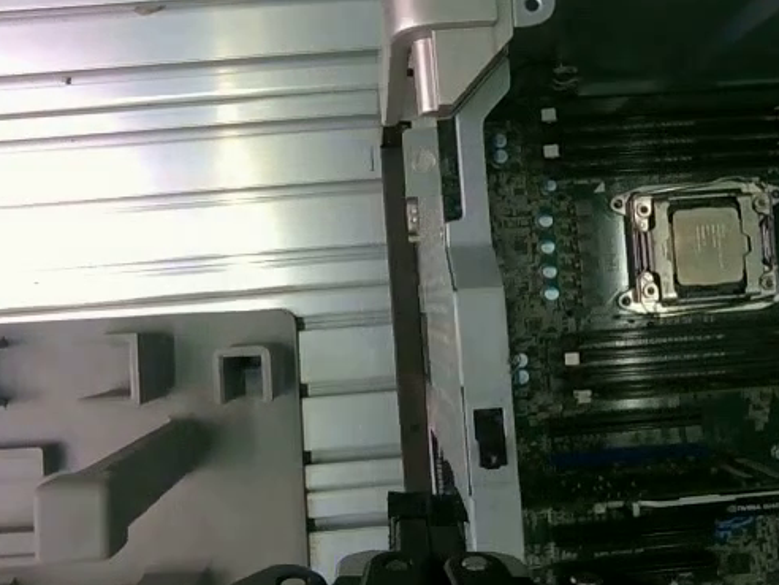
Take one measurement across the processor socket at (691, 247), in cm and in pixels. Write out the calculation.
True size ~ 8.6 cm
Endpoints: (628, 253), (773, 241)
Apparent size = sqrt((773 - 628)**2 + (253 - 241)**2) = 145 px
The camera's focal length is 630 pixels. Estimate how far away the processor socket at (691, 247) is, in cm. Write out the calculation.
Depth = focal length * true size / apparent size = 630 * 8.6 / 145 = 37.4 cm
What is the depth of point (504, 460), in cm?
20.4
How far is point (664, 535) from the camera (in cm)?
35.2
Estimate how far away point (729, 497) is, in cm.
28.5
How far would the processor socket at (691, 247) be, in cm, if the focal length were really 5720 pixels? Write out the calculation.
Depth = focal length * true size / apparent size = 5720 * 8.6 / 145 = 339.3 cm
